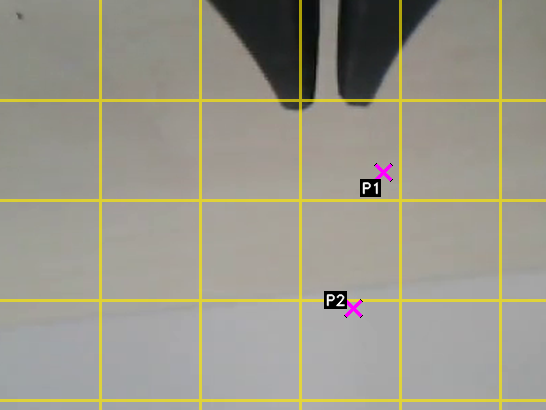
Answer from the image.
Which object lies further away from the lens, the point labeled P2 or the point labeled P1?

The point labeled P2.

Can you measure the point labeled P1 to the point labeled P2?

208mm.

